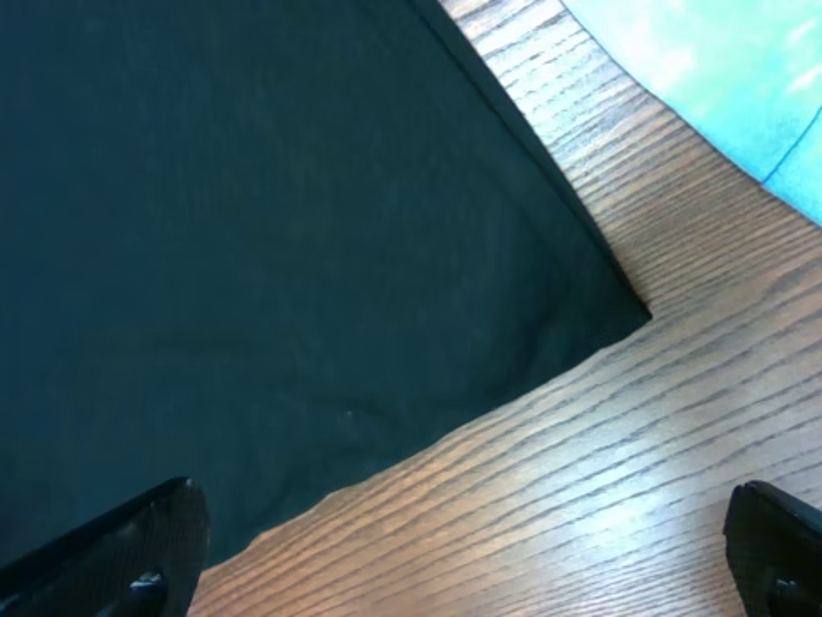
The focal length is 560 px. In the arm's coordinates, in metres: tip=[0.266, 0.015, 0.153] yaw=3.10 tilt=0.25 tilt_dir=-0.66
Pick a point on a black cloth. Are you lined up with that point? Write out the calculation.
Black cloth: pixel (268, 257)
Spot straight below the gripper: (542, 286)
Offset right in the picture ≈ -0.135 m
Offset up in the picture ≈ 0.005 m
Picture right, in the arm's axes = (cos(yaw), sin(yaw)) = (cos(3.10), sin(3.10)) = (-0.999, 0.042)
Picture up, in the arm's axes = (-sin(yaw), cos(yaw)) = (-0.042, -0.999)
Move = offset right × picture right + offset up × picture up = -0.135 × (-0.999, 0.042) + 0.005 × (-0.042, -0.999) = (0.135, -0.011) m
New position = tip + move = (0.266, 0.015) + (0.135, -0.011) = (0.401, 0.004) m
Distance to move = √(0.135² + (-0.011)²) = 0.135 m
Lined up (within 0.02 m)? 0.135 ≥ 0.02, so no
